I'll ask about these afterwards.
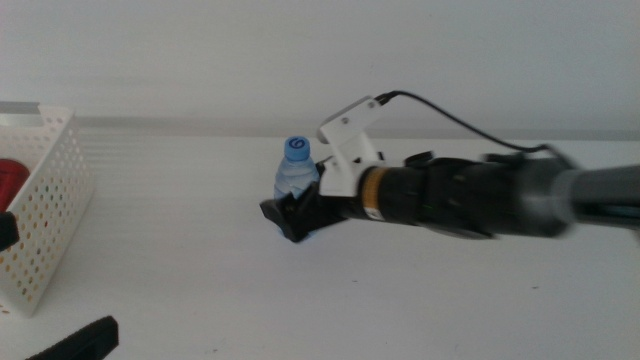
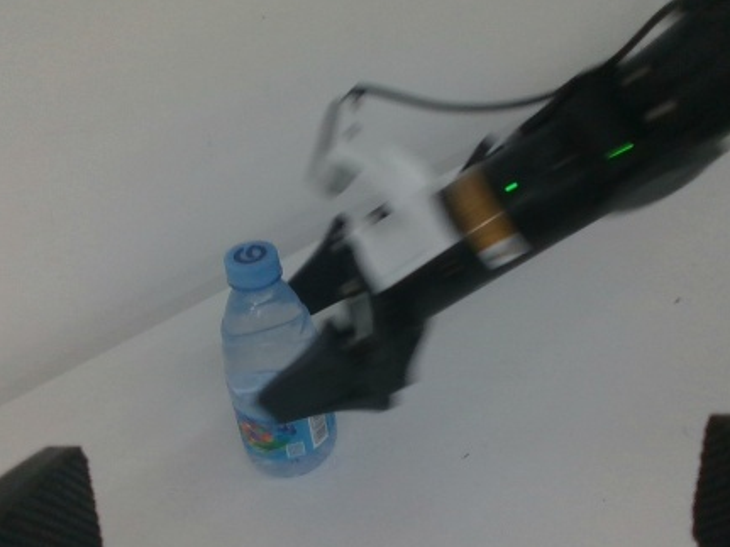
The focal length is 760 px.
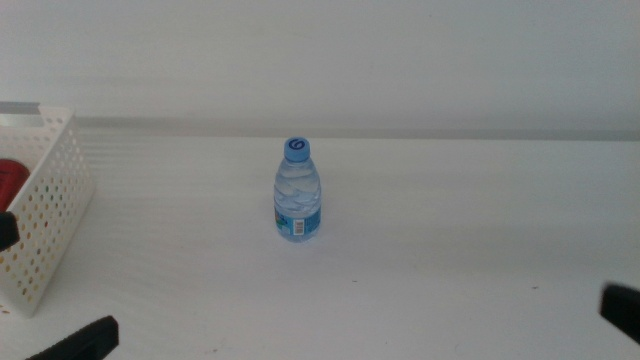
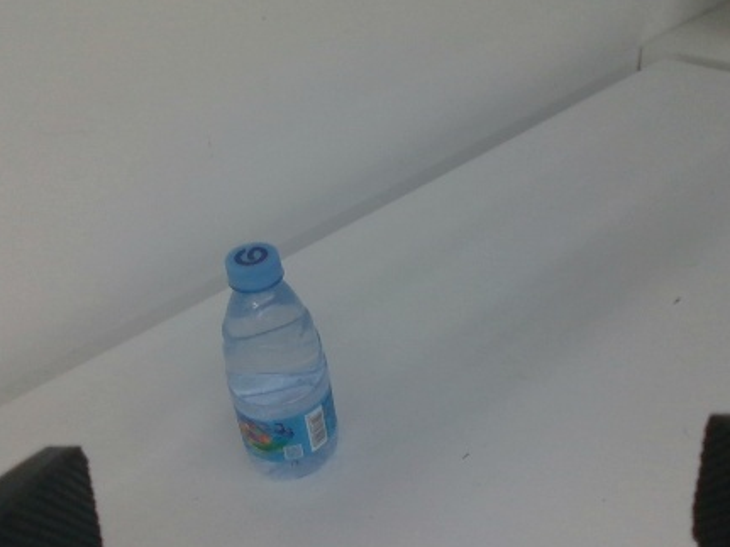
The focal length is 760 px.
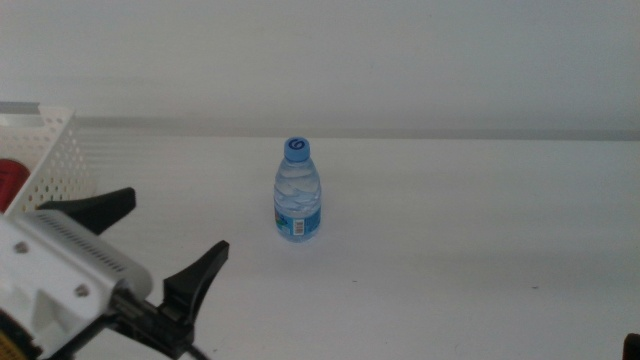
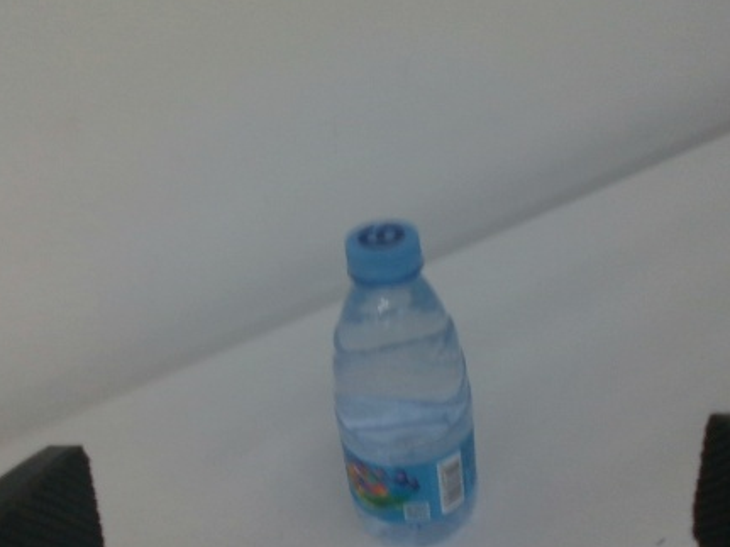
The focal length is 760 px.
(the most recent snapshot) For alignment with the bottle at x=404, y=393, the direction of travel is right.
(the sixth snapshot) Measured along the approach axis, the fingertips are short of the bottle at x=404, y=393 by 0.194m.
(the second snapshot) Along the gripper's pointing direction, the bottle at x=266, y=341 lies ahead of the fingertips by 0.312m.
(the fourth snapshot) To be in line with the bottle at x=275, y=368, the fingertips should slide 0.057m to the left.
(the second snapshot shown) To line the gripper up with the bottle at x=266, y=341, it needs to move 0.061m to the left.
